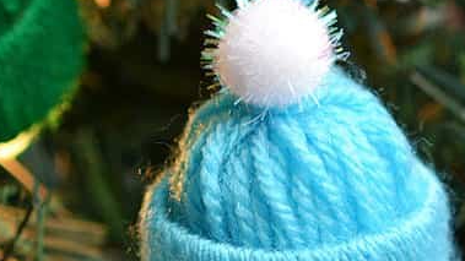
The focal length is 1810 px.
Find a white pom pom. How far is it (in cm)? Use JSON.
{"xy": [274, 50], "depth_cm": 25.2}
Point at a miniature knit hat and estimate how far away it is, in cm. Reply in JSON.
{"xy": [292, 169], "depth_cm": 25.3}
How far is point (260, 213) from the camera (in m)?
0.25
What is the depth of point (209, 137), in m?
0.26
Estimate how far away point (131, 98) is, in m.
0.38
